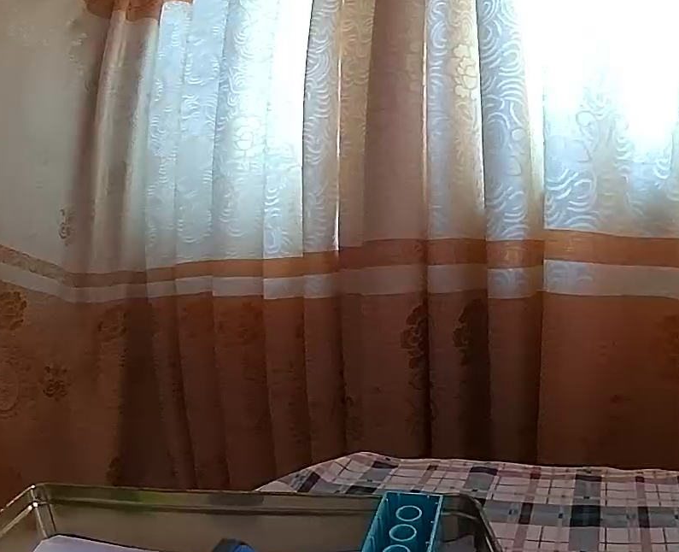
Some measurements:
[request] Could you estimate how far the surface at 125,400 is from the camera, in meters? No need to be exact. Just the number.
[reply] 1.16
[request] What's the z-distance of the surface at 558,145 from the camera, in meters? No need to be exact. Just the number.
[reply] 0.50
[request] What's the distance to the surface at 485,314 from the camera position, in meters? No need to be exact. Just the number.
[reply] 0.62
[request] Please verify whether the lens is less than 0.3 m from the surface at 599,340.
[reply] no
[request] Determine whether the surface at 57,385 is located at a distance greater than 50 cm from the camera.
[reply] yes
